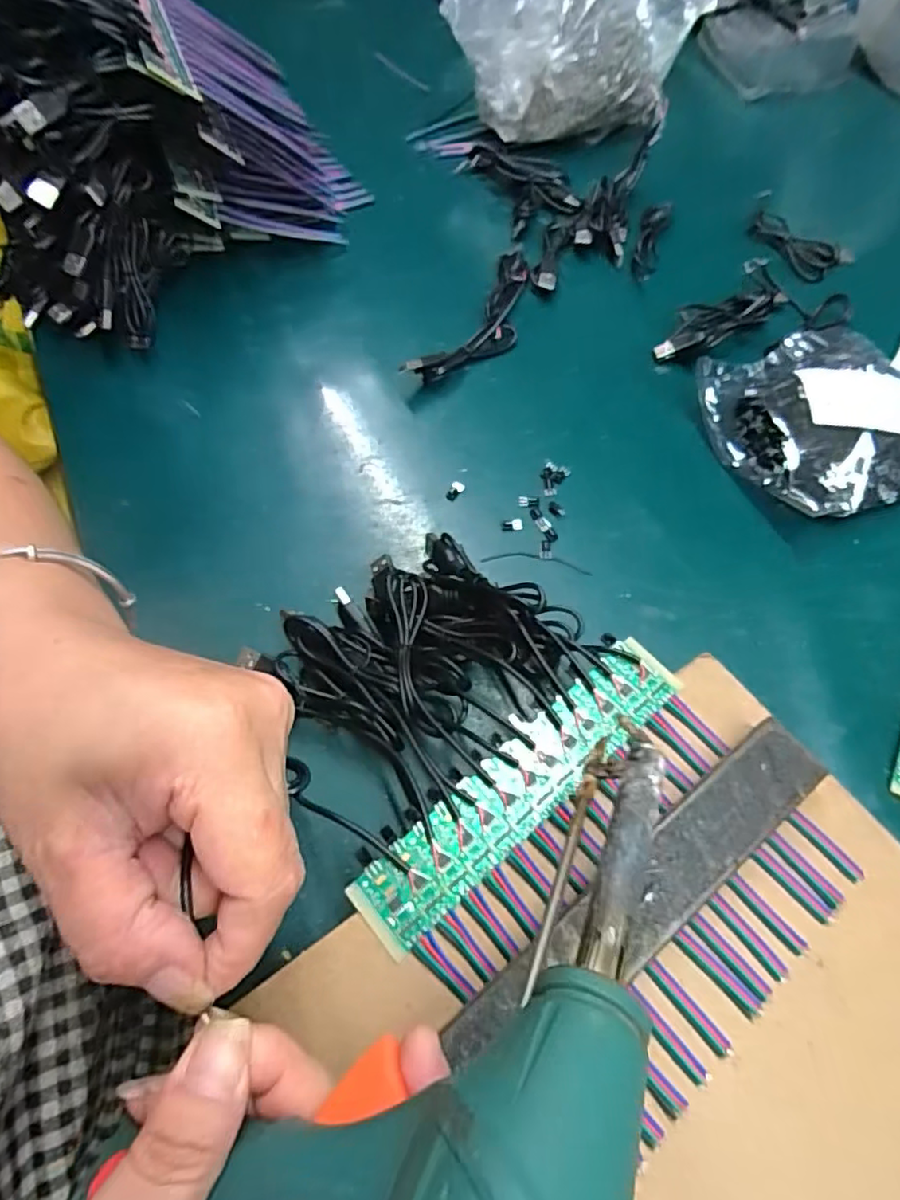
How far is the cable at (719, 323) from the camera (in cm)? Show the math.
Edges: (652, 357), (779, 293)
True size ≈ 10.0 cm
Apparent size = sqrt((779 - 652)^2 + (357 - 293)^2) = 142 px
Focal length ≈ 620 px
Distance = focal length * true size / apparent size = 620 * 10.0 / 142 = 43.7 cm
